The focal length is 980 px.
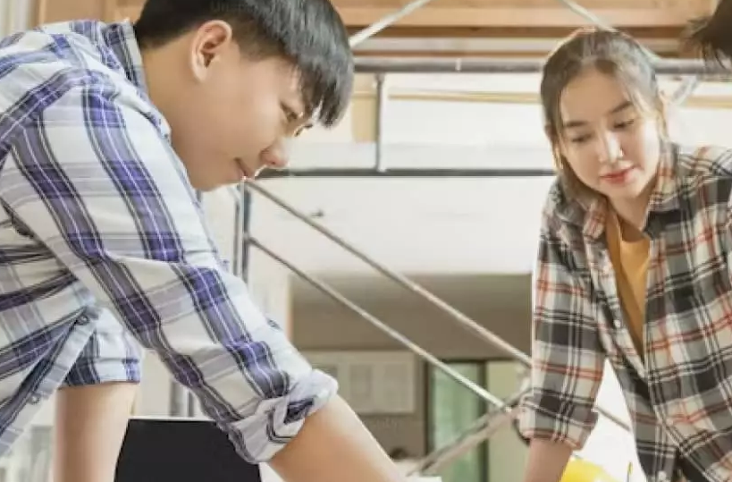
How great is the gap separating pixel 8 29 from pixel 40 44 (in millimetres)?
1985

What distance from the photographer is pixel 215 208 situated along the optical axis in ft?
8.68

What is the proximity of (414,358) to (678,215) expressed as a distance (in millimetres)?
2479

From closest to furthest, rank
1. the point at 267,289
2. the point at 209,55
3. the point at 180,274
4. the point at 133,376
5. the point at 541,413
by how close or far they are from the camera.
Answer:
the point at 180,274 → the point at 209,55 → the point at 133,376 → the point at 541,413 → the point at 267,289

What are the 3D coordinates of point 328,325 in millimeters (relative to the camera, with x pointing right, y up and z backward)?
(-126, -291, -3406)

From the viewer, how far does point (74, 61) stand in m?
0.75

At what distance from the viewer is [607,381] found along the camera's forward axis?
267 cm

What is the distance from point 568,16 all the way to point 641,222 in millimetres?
1311

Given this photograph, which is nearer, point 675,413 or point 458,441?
point 675,413

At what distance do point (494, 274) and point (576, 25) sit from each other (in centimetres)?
73

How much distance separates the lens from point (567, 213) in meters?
1.29

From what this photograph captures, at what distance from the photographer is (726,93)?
257 centimetres

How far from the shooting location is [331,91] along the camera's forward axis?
0.90 m

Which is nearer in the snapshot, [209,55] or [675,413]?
[209,55]

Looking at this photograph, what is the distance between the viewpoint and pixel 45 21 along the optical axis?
2543 mm

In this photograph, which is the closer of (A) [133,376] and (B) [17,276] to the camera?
(B) [17,276]

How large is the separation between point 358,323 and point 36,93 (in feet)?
9.03

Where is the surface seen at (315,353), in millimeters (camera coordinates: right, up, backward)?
(-179, -411, -3588)

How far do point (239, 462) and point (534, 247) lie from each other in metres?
1.73

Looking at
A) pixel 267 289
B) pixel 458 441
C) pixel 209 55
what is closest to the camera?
pixel 209 55

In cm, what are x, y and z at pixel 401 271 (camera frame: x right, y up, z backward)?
(10, -9, -276)

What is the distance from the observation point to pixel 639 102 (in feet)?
3.89

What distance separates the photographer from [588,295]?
1283 mm
